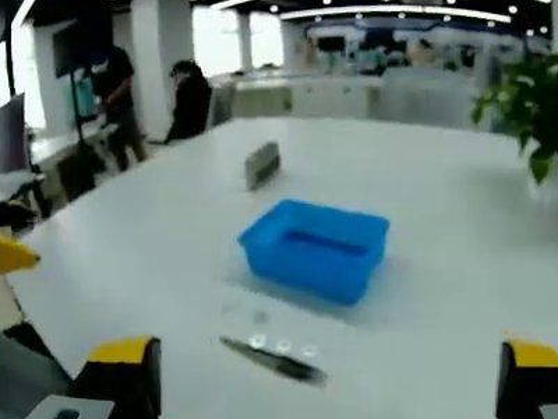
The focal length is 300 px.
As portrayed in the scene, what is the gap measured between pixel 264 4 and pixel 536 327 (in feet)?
20.612

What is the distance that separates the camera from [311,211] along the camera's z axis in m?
0.430

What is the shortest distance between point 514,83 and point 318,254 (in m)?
0.496

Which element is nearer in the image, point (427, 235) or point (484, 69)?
point (427, 235)

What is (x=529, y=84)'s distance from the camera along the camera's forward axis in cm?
35.1

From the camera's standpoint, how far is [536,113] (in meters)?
0.336

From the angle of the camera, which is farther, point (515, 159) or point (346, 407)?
point (515, 159)

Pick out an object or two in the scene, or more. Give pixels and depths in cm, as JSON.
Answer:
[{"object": "blue container", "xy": [314, 246], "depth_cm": 42.5}]

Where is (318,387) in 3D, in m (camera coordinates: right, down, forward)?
(0.030, 0.166, 0.238)

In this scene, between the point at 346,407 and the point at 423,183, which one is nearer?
the point at 346,407

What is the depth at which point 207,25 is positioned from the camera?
437.9 centimetres

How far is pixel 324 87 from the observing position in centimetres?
255.0

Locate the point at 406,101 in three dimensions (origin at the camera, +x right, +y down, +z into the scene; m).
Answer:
(0.687, -0.598, 1.438)

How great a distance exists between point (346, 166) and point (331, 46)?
15.548 feet

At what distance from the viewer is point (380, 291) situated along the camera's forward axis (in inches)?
13.13

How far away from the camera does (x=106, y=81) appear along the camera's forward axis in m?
1.841

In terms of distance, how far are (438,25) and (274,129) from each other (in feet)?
16.293

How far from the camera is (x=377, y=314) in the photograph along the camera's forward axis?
0.996 ft
